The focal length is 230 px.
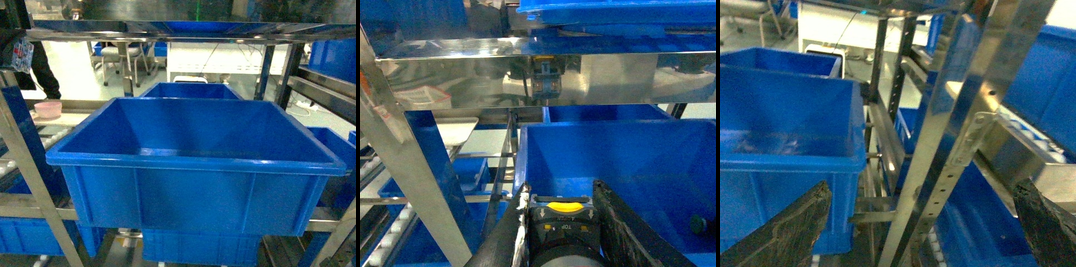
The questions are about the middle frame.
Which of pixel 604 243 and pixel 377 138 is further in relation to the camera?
pixel 377 138

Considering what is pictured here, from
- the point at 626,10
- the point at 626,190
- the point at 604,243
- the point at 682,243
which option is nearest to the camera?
the point at 604,243

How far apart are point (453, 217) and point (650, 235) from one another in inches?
8.97

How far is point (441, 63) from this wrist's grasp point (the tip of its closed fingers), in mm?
104

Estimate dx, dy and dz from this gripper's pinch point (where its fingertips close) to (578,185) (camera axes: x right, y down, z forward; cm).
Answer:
(9.1, 10.4, 49.9)

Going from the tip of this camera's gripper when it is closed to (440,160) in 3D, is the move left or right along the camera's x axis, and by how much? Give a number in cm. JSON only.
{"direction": "left", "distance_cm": 10.6}

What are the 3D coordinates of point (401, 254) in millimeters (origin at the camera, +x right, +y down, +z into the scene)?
(-342, 288, 545)

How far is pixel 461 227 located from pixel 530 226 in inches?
8.54

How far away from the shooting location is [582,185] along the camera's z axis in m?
0.595

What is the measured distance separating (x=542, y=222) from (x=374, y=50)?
0.139 metres

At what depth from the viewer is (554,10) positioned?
0.455ft

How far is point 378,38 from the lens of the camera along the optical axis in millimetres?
136

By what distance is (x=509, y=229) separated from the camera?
0.069 metres

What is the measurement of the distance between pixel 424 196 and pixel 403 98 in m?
0.110

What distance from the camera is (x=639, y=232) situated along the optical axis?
6.7 cm

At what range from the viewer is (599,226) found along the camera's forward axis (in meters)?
0.084

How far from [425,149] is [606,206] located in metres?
0.162

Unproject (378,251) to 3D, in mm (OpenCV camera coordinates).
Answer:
(-333, 234, 457)

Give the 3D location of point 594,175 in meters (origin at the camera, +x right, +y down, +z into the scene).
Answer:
(0.147, 0.105, 0.618)

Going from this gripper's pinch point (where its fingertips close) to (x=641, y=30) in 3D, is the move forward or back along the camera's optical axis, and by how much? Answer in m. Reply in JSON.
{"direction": "forward", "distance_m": 0.058}

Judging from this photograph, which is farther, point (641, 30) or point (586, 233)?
point (641, 30)

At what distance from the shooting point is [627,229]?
6.8cm

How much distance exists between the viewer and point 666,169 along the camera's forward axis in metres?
0.610

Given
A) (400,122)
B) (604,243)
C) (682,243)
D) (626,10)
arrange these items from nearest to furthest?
(604,243) < (626,10) < (400,122) < (682,243)

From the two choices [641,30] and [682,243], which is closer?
[641,30]

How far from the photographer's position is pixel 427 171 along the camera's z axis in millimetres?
196

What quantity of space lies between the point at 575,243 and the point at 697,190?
24.77 inches
